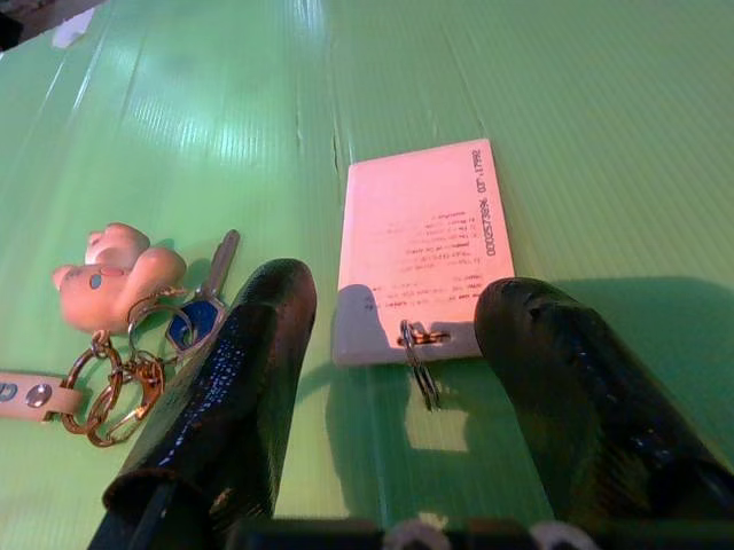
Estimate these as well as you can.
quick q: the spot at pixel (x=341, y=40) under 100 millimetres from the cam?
No
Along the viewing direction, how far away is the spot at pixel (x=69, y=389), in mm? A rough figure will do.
150 millimetres
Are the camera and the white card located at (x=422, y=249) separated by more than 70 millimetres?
Yes
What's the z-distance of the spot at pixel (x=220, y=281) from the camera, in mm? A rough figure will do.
154 millimetres
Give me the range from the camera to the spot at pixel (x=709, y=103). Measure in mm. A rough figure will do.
135 millimetres
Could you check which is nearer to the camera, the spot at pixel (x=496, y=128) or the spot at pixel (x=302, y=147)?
The spot at pixel (x=496, y=128)
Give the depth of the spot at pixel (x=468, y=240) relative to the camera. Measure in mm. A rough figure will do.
131 millimetres
